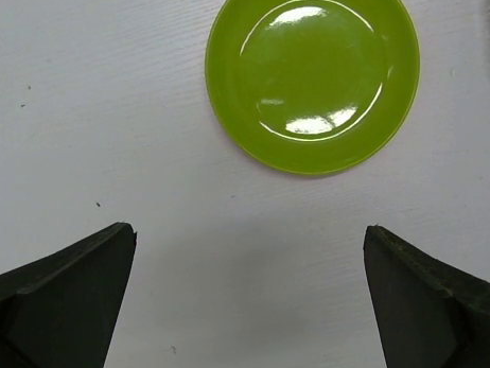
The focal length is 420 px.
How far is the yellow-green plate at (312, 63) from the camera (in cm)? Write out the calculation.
Actual span ~ 15.5 cm
Opposite edges: (204, 65), (419, 65)
Span in pixels = 419 - 204 = 215 px
Depth = focal length * actual span / span in pixels = 420 * 15.5 / 215 = 30.3 cm
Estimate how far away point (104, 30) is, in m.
0.311
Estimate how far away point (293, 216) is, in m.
0.332
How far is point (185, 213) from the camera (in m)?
0.333
